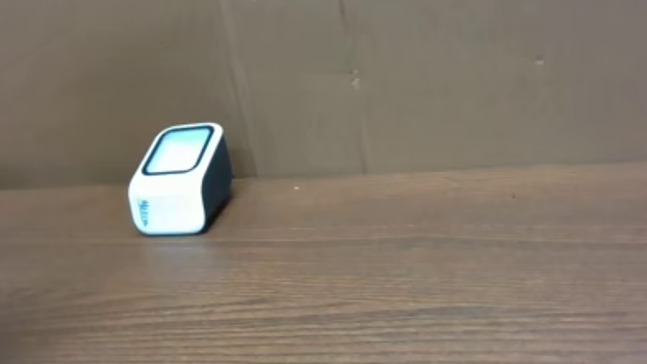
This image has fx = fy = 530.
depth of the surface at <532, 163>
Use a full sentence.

From where the picture was taken, the surface at <532, 163> is about 59.5 cm away.

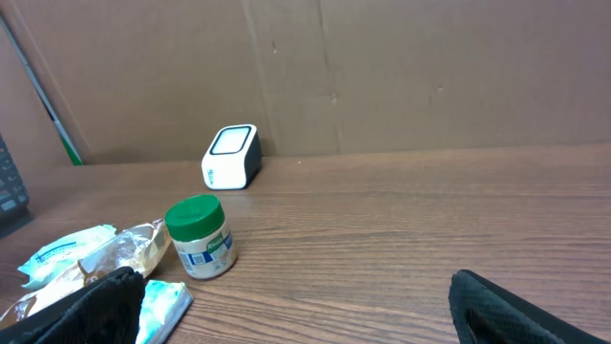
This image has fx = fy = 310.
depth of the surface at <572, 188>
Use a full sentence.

From where the picture was taken, the surface at <572, 188> is about 40.4 cm away.

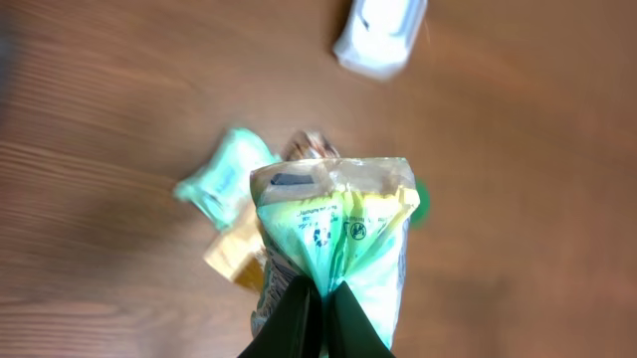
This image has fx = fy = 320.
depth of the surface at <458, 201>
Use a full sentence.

From where the picture was taken, the surface at <458, 201> is about 57.2 cm away.

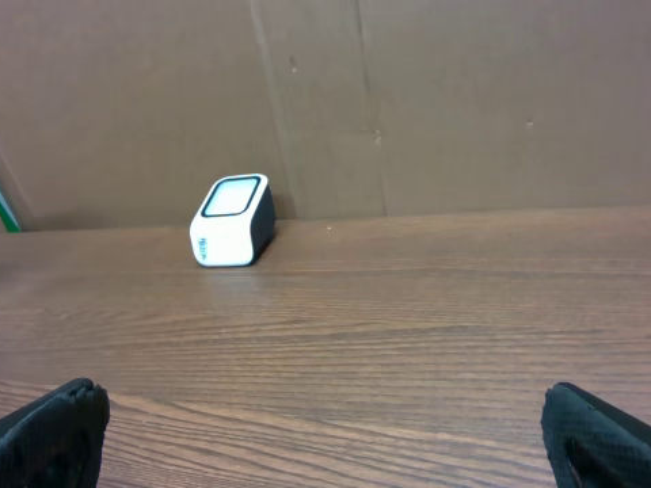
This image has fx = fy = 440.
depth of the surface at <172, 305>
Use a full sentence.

From where the picture was taken, the surface at <172, 305> is about 52.5 cm away.

